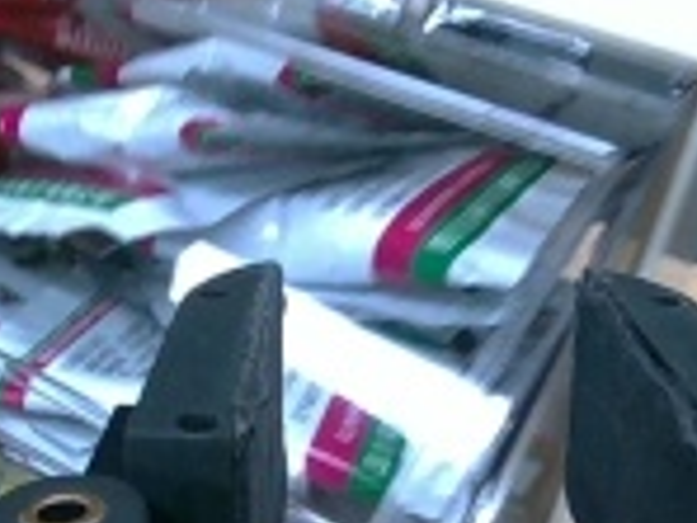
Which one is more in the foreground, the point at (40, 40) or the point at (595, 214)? point at (595, 214)
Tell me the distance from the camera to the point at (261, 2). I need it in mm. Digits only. 190
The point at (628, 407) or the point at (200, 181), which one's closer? point at (628, 407)
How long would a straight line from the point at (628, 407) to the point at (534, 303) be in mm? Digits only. 64
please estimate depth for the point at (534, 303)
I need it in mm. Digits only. 155
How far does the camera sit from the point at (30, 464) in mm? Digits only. 152
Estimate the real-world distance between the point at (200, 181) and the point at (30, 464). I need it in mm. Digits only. 55
